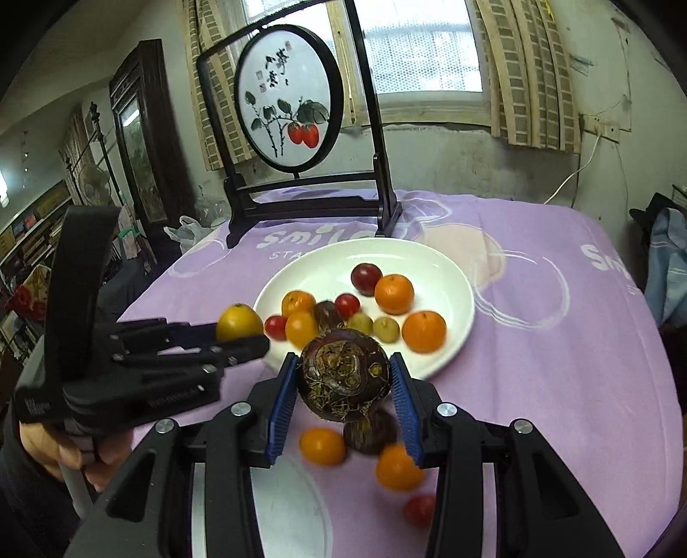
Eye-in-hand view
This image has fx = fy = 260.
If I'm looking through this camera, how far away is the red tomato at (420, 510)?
0.128 m
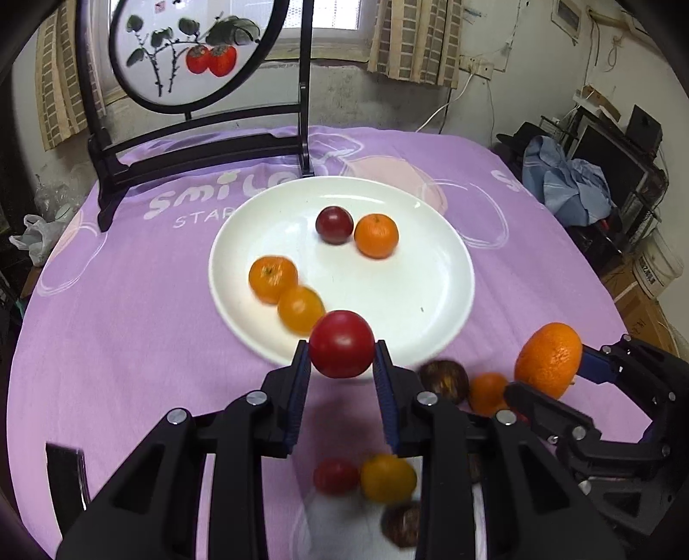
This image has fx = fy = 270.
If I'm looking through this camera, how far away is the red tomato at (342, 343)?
0.105 m
